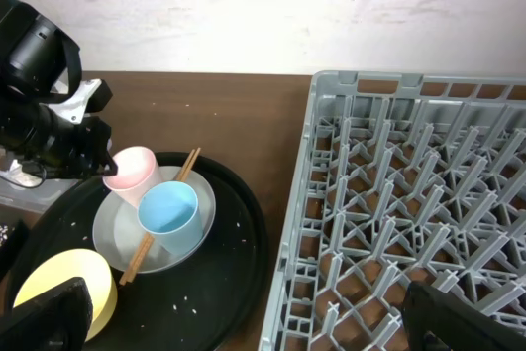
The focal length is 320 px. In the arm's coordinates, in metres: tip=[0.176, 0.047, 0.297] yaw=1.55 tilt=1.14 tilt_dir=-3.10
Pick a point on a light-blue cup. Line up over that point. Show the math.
Light-blue cup: at (168, 214)
Going straight down, the gripper lands: below the picture
Gap right in the picture ≈ -0.134 m
Gap up in the picture ≈ 0.211 m
Picture right, in the arm's axes = (cos(yaw), sin(yaw)) = (cos(1.55), sin(1.55)) = (0.021, 1.000)
Picture up, in the arm's axes = (-sin(yaw), cos(yaw)) = (-1.000, 0.021)
Move = gap right * picture right + gap up * picture up = -0.134 * (0.021, 1.000) + 0.211 * (-1.000, 0.021) = (-0.214, -0.130) m
New position = tip + move = (0.176, 0.047) + (-0.214, -0.130) = (-0.038, -0.083) m
Length of the move = sqrt((-0.214)^2 + (-0.130)^2) = 0.250 m
Lined up before moving (within 0.02 m)? 0.250 >= 0.02, so no
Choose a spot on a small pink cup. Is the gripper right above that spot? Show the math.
Small pink cup: at (130, 170)
Going straight down, the gripper lands: below the picture
Gap right in the picture ≈ -0.190 m
Gap up in the picture ≈ 0.267 m
Picture right, in the arm's axes = (cos(yaw), sin(yaw)) = (cos(1.55), sin(1.55)) = (0.021, 1.000)
Picture up, in the arm's axes = (-sin(yaw), cos(yaw)) = (-1.000, 0.021)
Move = gap right * picture right + gap up * picture up = -0.190 * (0.021, 1.000) + 0.267 * (-1.000, 0.021) = (-0.271, -0.184) m
New position = tip + move = (0.176, 0.047) + (-0.271, -0.184) = (-0.095, -0.137) m
Length of the move = sqrt((-0.271)^2 + (-0.184)^2) = 0.328 m
Lined up (within 0.02 m)? 0.328 >= 0.02, so no
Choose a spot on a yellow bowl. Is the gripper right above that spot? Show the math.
Yellow bowl: at (74, 266)
Going straight down, the gripper lands: below the picture
Gap right in the picture ≈ -0.260 m
Gap up in the picture ≈ 0.151 m
Picture right, in the arm's axes = (cos(yaw), sin(yaw)) = (cos(1.55), sin(1.55)) = (0.021, 1.000)
Picture up, in the arm's axes = (-sin(yaw), cos(yaw)) = (-1.000, 0.021)
Move = gap right * picture right + gap up * picture up = -0.260 * (0.021, 1.000) + 0.151 * (-1.000, 0.021) = (-0.156, -0.257) m
New position = tip + move = (0.176, 0.047) + (-0.156, -0.257) = (0.020, -0.210) m
Length of the move = sqrt((-0.156)^2 + (-0.257)^2) = 0.301 m
Lined up (within 0.02 m)? 0.301 >= 0.02, so no
